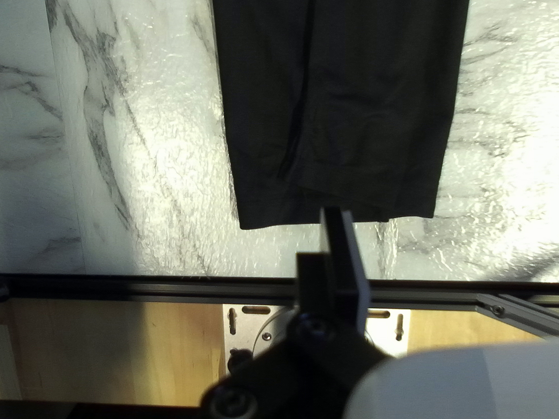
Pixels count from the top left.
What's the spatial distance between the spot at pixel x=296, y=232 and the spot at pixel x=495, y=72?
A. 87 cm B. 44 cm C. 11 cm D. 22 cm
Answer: D. 22 cm
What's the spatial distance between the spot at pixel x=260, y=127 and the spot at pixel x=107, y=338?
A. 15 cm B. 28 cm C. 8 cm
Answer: B. 28 cm
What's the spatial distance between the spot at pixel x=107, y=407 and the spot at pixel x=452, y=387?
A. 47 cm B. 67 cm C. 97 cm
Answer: C. 97 cm
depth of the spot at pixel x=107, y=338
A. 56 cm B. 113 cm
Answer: A. 56 cm
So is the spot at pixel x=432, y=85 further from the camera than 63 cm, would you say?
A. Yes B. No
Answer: B. No
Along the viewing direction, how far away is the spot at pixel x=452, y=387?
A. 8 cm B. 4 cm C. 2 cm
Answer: A. 8 cm
